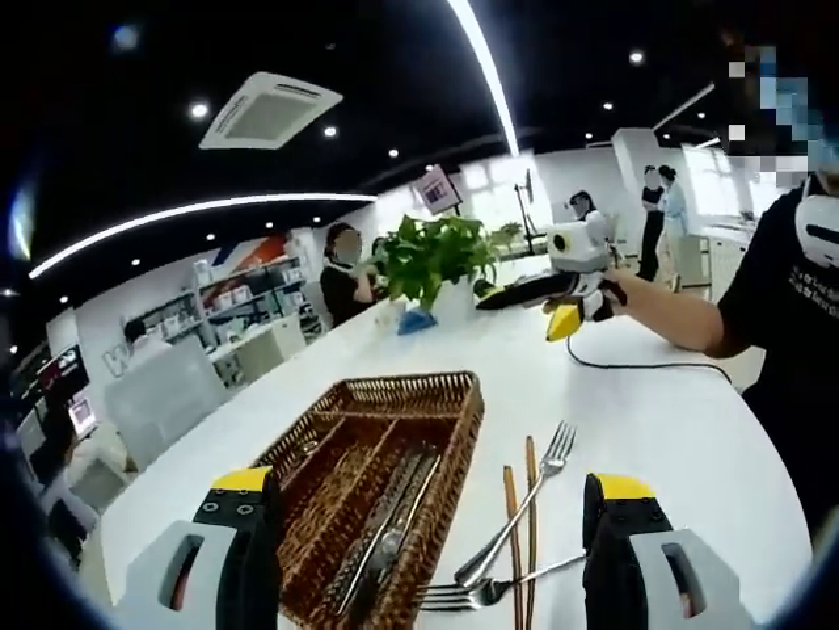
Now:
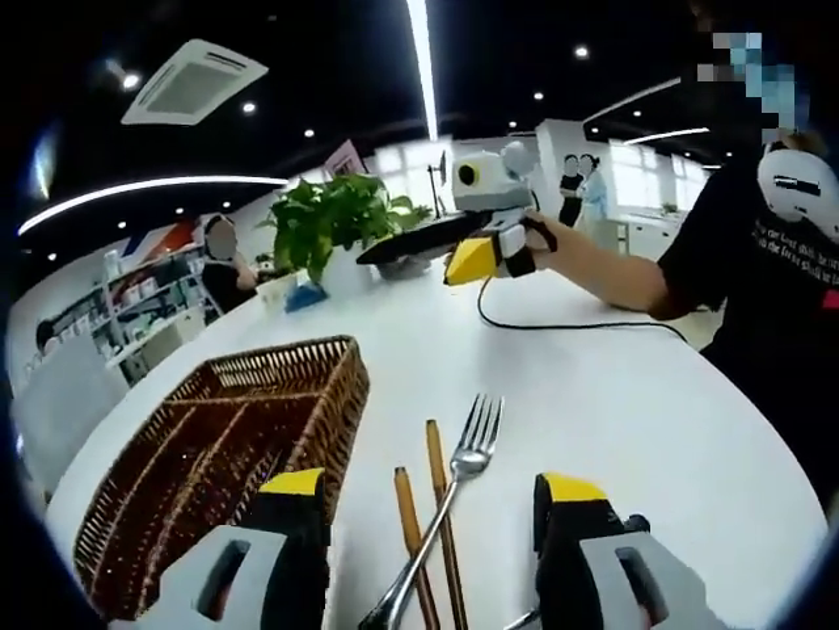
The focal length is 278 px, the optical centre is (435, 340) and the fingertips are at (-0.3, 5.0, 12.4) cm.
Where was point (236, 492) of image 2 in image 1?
[386, 480]
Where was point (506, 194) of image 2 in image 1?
[589, 262]
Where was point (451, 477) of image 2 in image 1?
[539, 474]
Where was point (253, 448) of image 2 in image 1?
[398, 450]
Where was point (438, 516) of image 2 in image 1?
[527, 497]
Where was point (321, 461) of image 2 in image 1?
[458, 459]
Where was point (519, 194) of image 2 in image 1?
[599, 260]
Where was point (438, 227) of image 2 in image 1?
[537, 282]
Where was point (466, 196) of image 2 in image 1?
[558, 258]
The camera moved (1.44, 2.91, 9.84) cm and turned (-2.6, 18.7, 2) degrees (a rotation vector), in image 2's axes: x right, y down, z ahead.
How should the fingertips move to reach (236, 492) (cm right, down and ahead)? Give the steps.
Same point in image 1: (386, 480)
Lens distortion: too large to triangulate
Depth by eye ≈ 14.3 cm
Right of the camera ≈ -14.7 cm
Down from the camera ≈ 11.2 cm
From the fingertips = (right, down, depth) - fingertips = (-14.7, 11.2, 14.3) - (-0.3, 5.0, 12.4) = (-14.4, 6.2, 1.9) cm
Would closing now pinch that exact spot? no
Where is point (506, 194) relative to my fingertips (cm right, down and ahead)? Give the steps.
Same point in image 1: (589, 262)
Lens distortion: too large to triangulate
Depth by eye ≈ 23.1 cm
Right of the camera ≈ 6.8 cm
Down from the camera ≈ -13.8 cm
From the fingertips = (right, down, depth) - fingertips = (6.8, -13.8, 23.1) - (-0.3, 5.0, 12.4) = (7.1, -18.8, 10.7) cm
Would closing now pinch that exact spot? no
